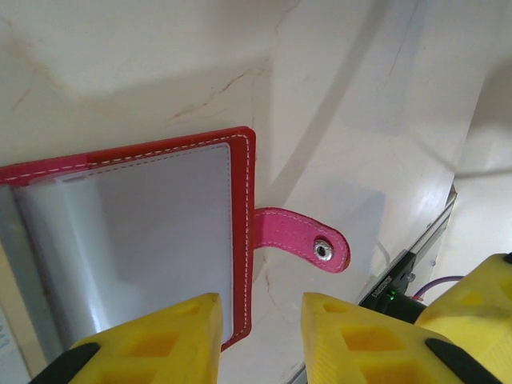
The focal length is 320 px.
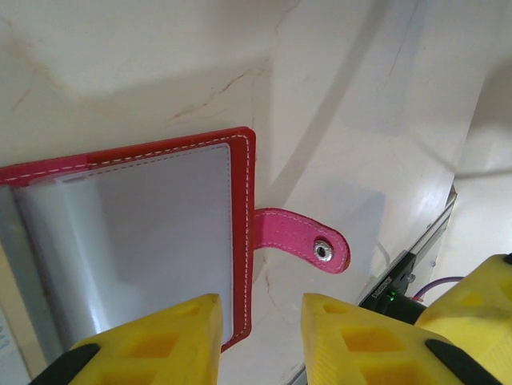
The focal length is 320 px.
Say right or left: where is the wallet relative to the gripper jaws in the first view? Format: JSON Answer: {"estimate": "left"}
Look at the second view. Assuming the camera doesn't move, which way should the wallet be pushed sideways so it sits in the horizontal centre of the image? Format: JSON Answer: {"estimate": "right"}
